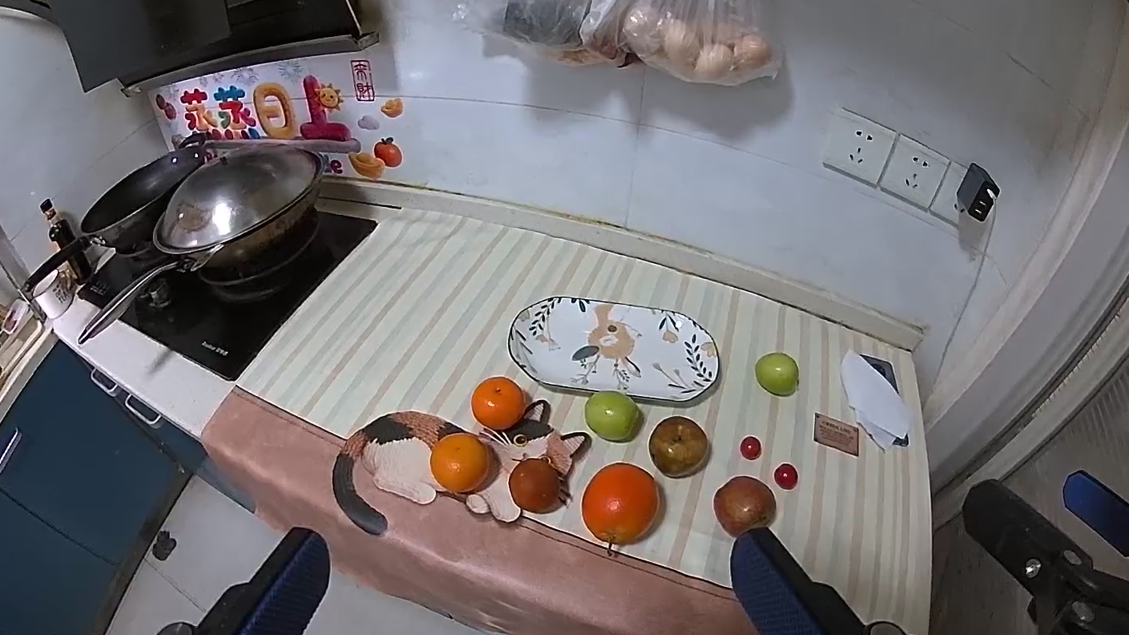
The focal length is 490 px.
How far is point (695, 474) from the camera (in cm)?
53.8
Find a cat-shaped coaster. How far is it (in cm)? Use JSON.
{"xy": [397, 442], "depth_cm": 56.8}
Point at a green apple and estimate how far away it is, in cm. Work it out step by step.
Pixel: (610, 412)
Endpoints: (585, 416), (639, 416)
Apparent size = 639 - 585 = 54 px
True size ≈ 6.2 cm
Depth = focal length * true size / apparent size = 490 * 6.2 / 54 = 56.3 cm
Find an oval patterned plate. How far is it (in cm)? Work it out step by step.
Pixel: (570, 344)
Endpoints: (509, 336), (719, 361)
Apparent size = sqrt((719 - 509)^2 + (361 - 336)^2) = 211 px
True size ≈ 27.8 cm
Depth = focal length * true size / apparent size = 490 * 27.8 / 211 = 64.6 cm
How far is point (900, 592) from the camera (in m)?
0.426
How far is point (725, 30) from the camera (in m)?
0.397
